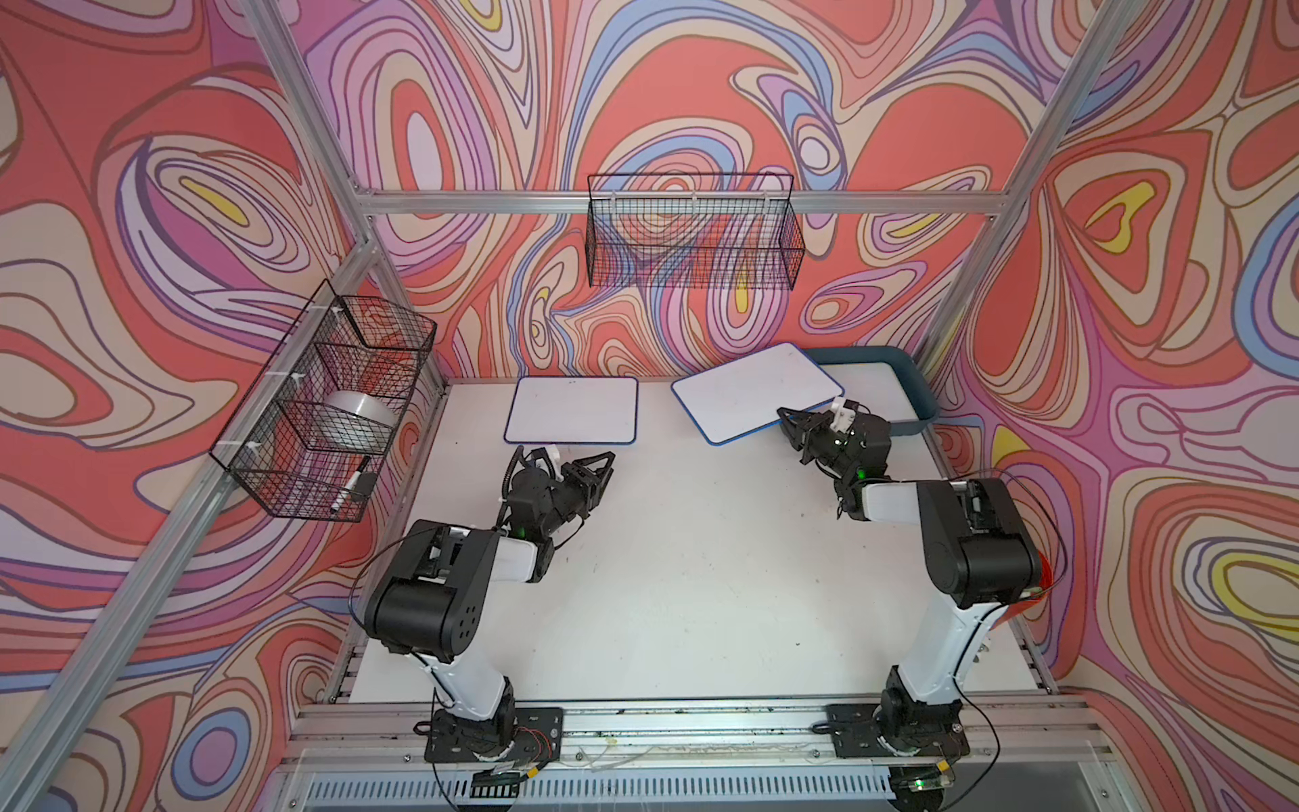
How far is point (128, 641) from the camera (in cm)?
49.8
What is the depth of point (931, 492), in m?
0.561
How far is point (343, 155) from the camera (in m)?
0.845
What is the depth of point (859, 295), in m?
1.099
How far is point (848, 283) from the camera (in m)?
1.075
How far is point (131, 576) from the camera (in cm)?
52.2
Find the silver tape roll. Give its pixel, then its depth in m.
(363, 421), 0.707 m
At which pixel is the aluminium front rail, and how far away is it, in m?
(325, 739), 0.759 m
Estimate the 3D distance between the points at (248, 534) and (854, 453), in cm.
89.9
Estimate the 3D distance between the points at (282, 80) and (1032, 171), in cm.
121.8
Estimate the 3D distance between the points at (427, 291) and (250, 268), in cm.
39.0
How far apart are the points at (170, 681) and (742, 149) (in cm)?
109.5
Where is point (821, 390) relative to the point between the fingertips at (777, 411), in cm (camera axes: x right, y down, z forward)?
10.9, -4.6, 6.7
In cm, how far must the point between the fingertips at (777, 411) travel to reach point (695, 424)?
16.0
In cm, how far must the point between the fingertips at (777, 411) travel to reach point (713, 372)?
17.9
